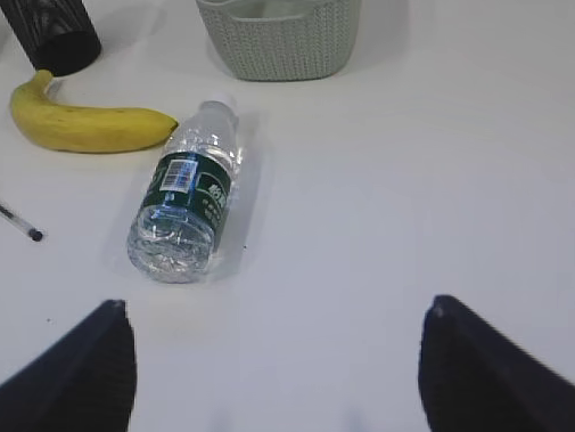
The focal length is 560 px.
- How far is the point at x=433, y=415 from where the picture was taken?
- 11.3 cm
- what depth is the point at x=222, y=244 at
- 43.9 cm
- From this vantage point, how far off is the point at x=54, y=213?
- 48.6 cm
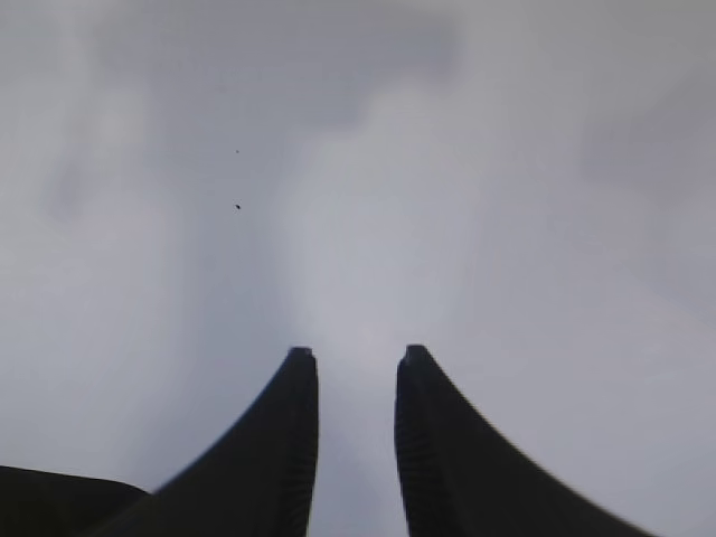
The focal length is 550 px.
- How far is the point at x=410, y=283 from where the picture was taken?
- 28.1 cm
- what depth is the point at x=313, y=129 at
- 26.3 cm
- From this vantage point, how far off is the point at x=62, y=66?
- 25.2 cm
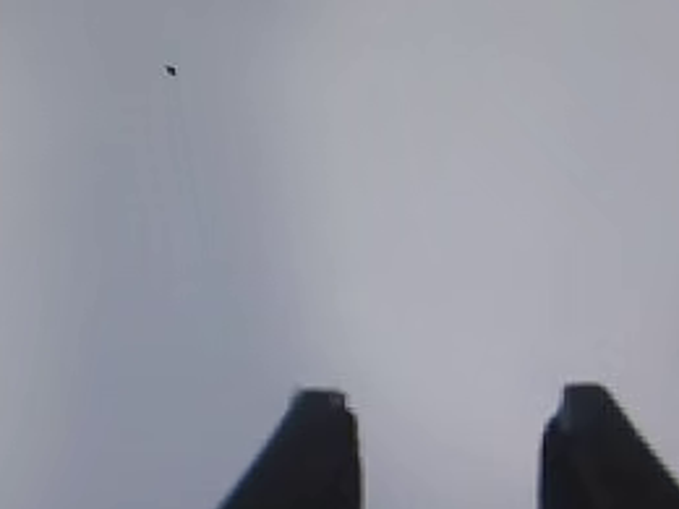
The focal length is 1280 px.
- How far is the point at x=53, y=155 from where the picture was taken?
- 27.8 cm
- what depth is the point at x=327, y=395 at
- 28.6 cm
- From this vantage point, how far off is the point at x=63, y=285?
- 28.6 cm
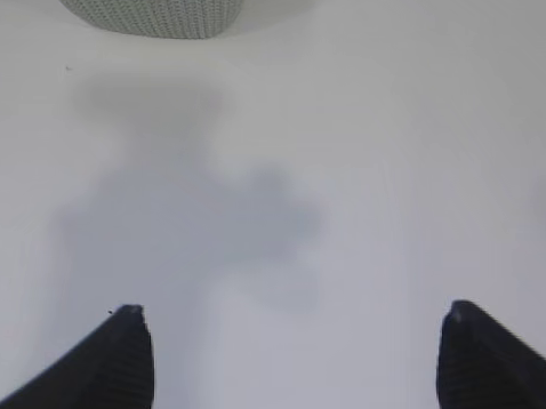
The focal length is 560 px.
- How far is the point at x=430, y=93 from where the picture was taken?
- 42.6 cm
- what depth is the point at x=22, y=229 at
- 39.1 cm
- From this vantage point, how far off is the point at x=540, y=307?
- 38.5 cm
